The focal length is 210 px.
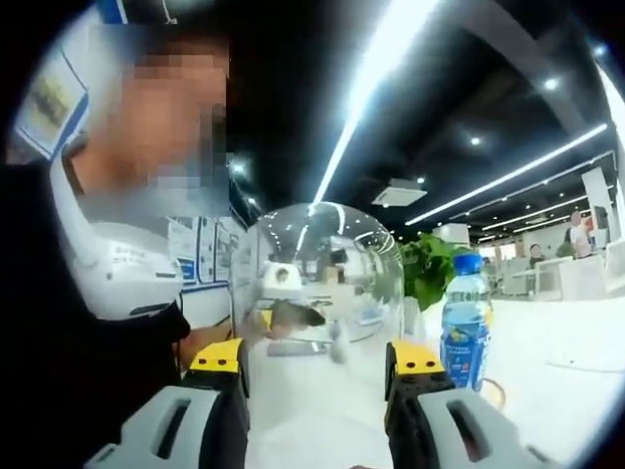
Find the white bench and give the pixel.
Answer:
(553, 395)

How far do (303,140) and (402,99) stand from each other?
145.8cm

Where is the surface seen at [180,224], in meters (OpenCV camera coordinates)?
(-1.570, -0.130, 2.176)

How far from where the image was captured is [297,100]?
7.023ft

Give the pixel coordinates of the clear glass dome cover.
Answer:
[317,285]

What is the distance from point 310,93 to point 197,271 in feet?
8.93

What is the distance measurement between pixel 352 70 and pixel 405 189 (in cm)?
249.3

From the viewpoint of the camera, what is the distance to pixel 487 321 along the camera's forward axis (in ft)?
0.55

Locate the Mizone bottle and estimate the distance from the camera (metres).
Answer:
(465, 320), 0.180 metres

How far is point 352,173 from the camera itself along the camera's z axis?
363.4cm

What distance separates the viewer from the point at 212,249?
3.36 m

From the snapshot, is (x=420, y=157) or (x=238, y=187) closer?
(x=420, y=157)

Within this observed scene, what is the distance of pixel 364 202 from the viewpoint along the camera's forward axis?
15.307 feet

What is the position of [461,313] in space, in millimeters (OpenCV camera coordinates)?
(171, 90, 188)

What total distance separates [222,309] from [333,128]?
359.8cm

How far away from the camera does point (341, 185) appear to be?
406.2 cm

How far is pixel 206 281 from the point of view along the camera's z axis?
2976 mm

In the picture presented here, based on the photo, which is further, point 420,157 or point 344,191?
point 344,191

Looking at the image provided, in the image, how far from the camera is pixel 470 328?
173 millimetres

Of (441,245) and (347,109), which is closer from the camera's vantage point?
(441,245)
